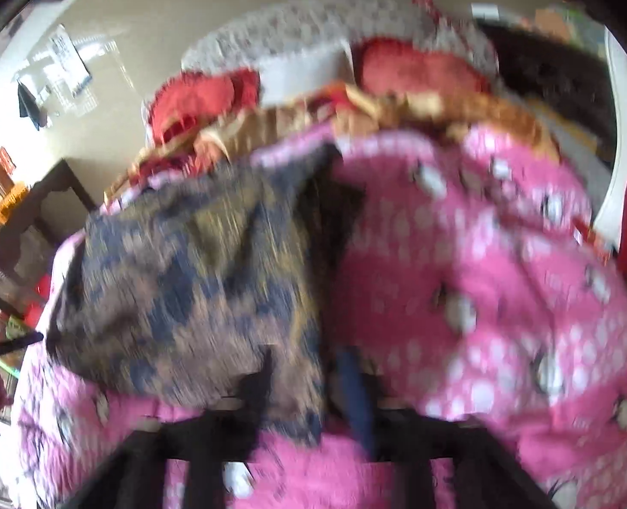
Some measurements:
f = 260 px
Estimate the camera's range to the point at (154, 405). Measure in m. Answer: about 0.180 m
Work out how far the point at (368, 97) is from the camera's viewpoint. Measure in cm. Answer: about 33.9 cm
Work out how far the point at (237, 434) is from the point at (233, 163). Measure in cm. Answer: about 33.5 cm
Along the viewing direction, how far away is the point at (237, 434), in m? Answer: about 0.062 m
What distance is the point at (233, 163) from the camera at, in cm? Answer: about 33.3 cm
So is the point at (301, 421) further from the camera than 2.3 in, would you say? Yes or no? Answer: yes
